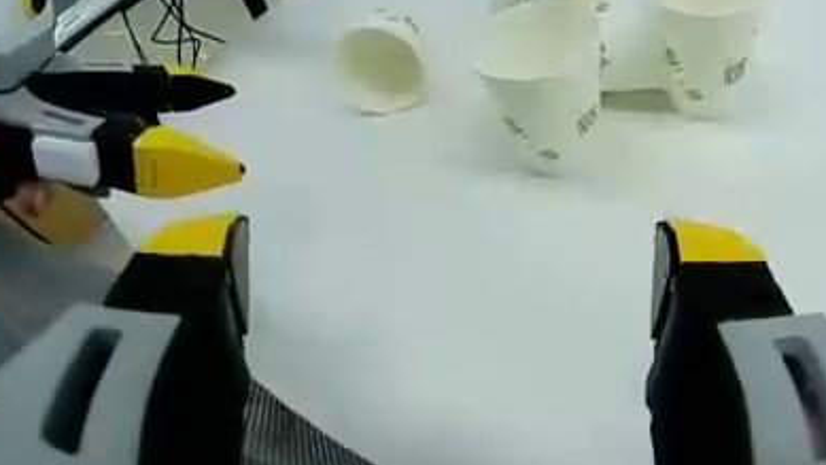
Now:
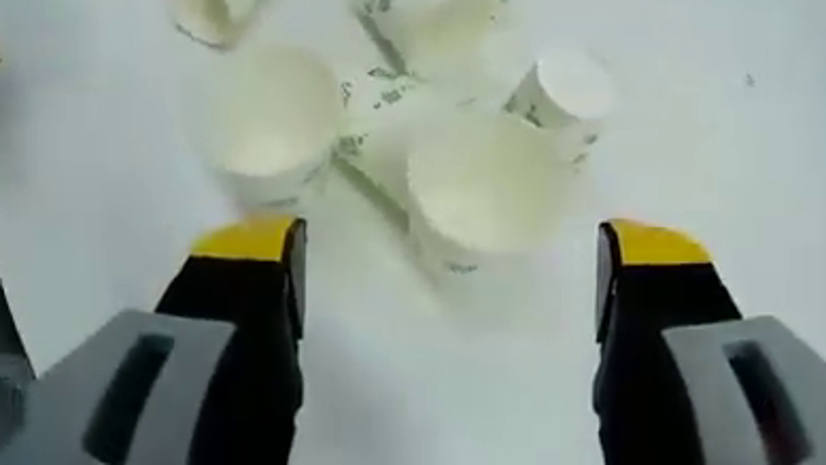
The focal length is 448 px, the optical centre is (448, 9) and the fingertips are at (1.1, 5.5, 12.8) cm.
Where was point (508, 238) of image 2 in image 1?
out of view
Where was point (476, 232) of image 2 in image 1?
[730, 5]
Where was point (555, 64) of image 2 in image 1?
out of view
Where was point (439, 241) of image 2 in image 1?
[713, 30]
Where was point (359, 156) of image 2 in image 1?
[609, 64]
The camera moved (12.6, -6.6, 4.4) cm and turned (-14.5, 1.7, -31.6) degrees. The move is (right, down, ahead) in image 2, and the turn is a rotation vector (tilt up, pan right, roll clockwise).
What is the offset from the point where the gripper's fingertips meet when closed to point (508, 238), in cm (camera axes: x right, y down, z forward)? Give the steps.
Same point in image 1: out of view, so can't triangulate
Estimated depth ≈ 16.9 cm
Right of the camera ≈ 2.5 cm
Down from the camera ≈ 9.6 cm
Offset = (right, down, depth) − fingertips = (2.5, 9.6, 16.9) − (1.1, 5.5, 12.8) = (1.4, 4.1, 4.1) cm
Is that point where the fingertips would close? no
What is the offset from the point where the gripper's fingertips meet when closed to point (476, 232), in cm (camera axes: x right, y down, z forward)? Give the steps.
Same point in image 1: (730, 5)
Lens distortion: too large to triangulate
Estimated depth ≈ 16.9 cm
Right of the camera ≈ 1.2 cm
Down from the camera ≈ 9.2 cm
Offset = (right, down, depth) − fingertips = (1.2, 9.2, 16.9) − (1.1, 5.5, 12.8) = (0.1, 3.7, 4.1) cm
Is that point where the fingertips would close? no
